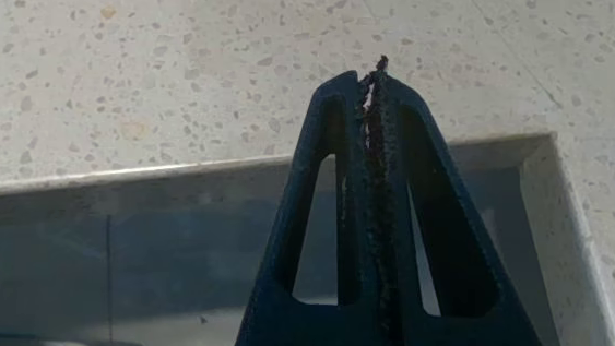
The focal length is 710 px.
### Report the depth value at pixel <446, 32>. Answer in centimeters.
That's 24.6 centimeters.

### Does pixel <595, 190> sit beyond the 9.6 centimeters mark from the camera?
yep

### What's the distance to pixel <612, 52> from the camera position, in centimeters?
Maybe 24.7 centimeters.

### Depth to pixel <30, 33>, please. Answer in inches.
I'd say 9.2 inches.

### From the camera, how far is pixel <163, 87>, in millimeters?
Approximately 233 millimeters.

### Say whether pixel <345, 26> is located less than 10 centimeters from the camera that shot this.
nope

